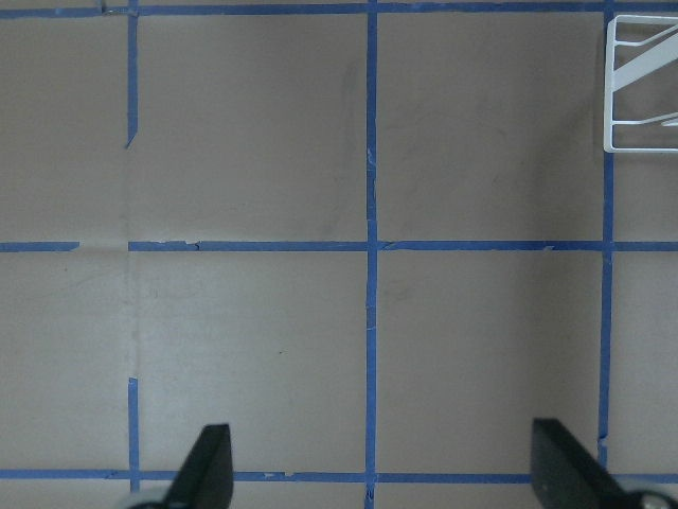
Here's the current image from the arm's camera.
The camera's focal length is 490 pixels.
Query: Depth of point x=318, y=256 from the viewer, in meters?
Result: 0.500 m
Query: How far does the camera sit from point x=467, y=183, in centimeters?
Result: 49.6 cm
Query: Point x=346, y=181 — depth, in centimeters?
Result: 49.8 cm
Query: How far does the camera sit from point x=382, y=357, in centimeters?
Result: 50.3 cm
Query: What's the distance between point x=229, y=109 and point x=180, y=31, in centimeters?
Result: 9.3 cm
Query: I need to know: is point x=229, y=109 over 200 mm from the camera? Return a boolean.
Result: true
